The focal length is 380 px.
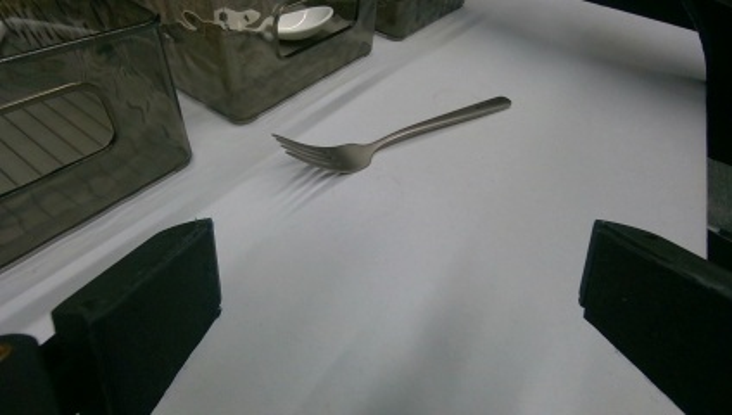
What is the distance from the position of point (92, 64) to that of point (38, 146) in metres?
0.094

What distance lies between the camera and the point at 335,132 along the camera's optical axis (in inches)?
9.50

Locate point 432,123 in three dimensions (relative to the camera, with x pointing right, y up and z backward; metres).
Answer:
(0.045, 0.056, -0.252)

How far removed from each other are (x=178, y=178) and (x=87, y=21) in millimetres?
95

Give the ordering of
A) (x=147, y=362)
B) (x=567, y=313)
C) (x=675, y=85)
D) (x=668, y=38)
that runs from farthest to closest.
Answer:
(x=668, y=38)
(x=675, y=85)
(x=567, y=313)
(x=147, y=362)

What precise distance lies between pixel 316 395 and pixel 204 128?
0.170 m

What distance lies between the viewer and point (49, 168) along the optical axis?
191 mm

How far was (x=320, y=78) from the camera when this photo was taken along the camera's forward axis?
0.902 feet

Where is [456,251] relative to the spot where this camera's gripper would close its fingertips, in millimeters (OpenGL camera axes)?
(36, -14, -74)

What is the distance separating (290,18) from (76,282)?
18.6 cm

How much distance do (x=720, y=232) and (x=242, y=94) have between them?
0.959 feet

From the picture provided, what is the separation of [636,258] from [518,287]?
11.4cm

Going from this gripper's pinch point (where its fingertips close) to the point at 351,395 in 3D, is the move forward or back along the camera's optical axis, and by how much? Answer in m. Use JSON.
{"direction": "forward", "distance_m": 0.024}

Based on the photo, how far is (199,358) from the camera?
0.141 metres

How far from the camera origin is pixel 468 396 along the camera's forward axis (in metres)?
0.142

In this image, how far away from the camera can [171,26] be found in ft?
0.697

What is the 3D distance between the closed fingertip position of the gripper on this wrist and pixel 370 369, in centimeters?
6.4

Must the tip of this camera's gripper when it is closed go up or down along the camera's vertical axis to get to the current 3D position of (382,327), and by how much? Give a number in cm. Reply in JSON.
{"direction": "down", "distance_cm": 4.3}

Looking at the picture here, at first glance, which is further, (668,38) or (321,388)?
(668,38)

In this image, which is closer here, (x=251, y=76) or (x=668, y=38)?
(x=251, y=76)

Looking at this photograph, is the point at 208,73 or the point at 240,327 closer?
the point at 240,327

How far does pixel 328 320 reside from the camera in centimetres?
15.7

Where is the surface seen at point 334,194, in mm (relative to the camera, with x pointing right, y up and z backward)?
(-17, 7, -205)

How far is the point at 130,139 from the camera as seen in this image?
6.72 inches

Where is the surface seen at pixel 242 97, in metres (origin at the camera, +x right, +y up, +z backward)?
(-0.074, 0.065, -0.223)

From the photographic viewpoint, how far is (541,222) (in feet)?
0.682

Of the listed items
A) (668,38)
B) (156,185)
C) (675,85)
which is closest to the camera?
(156,185)
